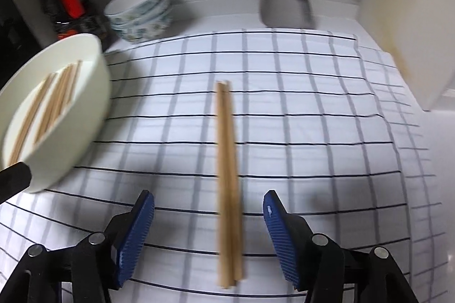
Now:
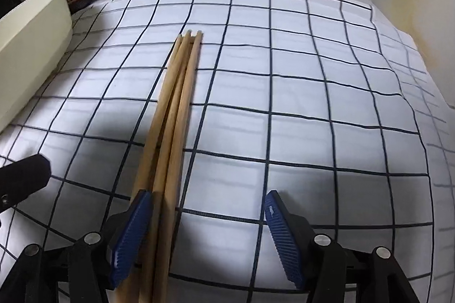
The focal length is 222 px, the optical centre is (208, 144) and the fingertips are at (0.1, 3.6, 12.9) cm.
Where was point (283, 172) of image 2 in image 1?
[301, 182]
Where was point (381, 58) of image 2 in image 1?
[364, 83]
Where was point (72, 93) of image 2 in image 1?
[133, 138]
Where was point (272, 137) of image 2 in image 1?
[291, 161]
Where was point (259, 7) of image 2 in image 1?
[267, 52]
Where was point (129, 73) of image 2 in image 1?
[179, 120]
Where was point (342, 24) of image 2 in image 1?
[332, 58]
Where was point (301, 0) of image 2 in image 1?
[299, 40]
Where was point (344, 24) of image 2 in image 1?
[334, 58]
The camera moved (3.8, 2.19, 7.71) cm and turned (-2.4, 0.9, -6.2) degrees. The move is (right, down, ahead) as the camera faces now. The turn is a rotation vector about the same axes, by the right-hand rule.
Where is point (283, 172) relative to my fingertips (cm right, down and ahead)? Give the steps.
In image 1: (301, 182)
Lens distortion: too large to triangulate
Depth ≈ 13.2 cm
Right of the camera ≈ 4.7 cm
Down from the camera ≈ 1.7 cm
From the fingertips = (right, down, depth) − fingertips = (4.7, 1.7, 13.2) − (0.1, 3.6, 12.9) = (4.6, -1.9, 0.3) cm
Between the fingers? no
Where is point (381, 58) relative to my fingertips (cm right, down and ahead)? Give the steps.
In image 1: (364, 83)
Lens distortion: too large to triangulate
Depth ≈ 17.9 cm
Right of the camera ≈ 19.5 cm
Down from the camera ≈ -9.7 cm
From the fingertips = (right, down, depth) − fingertips = (19.5, -9.7, 17.9) − (0.1, 3.6, 12.9) = (19.4, -13.3, 5.0) cm
Between the fingers? no
